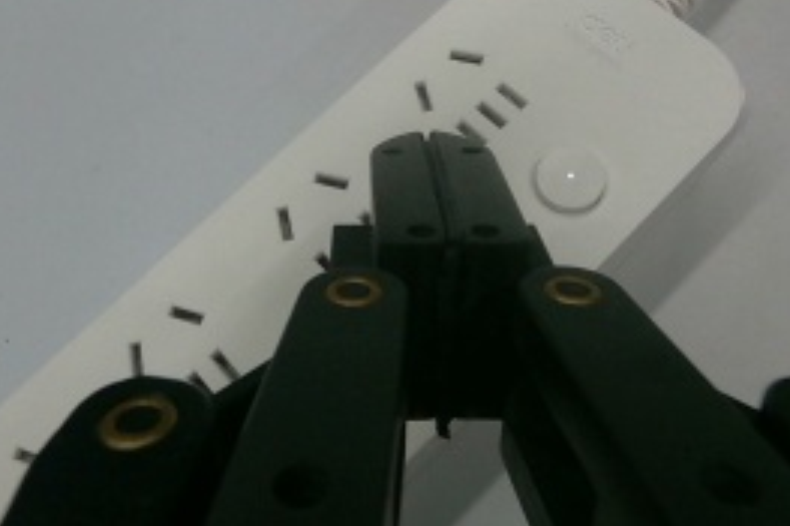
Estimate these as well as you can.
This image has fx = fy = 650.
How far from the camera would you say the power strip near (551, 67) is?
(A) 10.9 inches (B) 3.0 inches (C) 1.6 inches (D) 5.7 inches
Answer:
D
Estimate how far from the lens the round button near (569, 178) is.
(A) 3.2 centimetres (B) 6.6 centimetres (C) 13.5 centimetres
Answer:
C
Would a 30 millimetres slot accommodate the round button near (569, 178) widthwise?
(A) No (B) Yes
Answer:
B
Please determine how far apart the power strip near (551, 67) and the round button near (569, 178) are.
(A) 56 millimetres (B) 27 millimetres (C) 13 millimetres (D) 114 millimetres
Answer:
B
